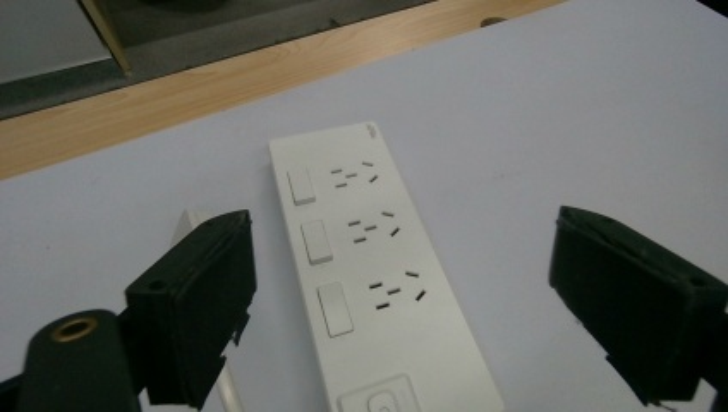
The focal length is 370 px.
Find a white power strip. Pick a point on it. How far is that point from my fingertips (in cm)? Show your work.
Where the fingertips would meet: at (396, 230), depth ≈ 11.4 cm
White power strip: at (400, 359), depth ≈ 19.8 cm
Forward = object depth - fingertip depth = 19.8 - 11.4 = 8.4 cm
Right of the fingertips ≈ 1.0 cm
Down from the fingertips ≈ 7.4 cm
Straight-line distance = √(forward² + right² + down²) = √(8.4² + 1.0² + 7.4²) = 11.2 cm
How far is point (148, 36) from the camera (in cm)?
136.6
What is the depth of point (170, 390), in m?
0.065
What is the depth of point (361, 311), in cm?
21.0
